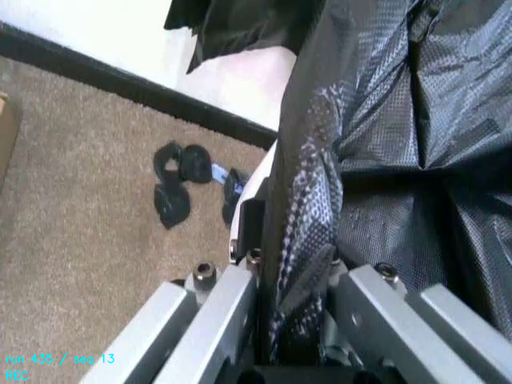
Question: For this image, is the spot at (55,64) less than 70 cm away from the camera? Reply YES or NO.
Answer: YES.

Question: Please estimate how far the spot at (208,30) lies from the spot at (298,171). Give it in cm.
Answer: 22.0 cm.

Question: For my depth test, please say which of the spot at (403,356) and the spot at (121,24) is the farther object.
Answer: The spot at (121,24).

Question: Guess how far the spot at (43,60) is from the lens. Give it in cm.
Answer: 39.4 cm.

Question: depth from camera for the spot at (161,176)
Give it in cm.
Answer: 46.8 cm.

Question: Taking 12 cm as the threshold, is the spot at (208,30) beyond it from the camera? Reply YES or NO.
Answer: YES.

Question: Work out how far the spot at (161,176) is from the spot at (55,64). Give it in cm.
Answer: 20.3 cm.

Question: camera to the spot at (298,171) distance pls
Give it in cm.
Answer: 7.8 cm.

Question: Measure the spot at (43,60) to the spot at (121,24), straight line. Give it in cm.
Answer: 15.1 cm.

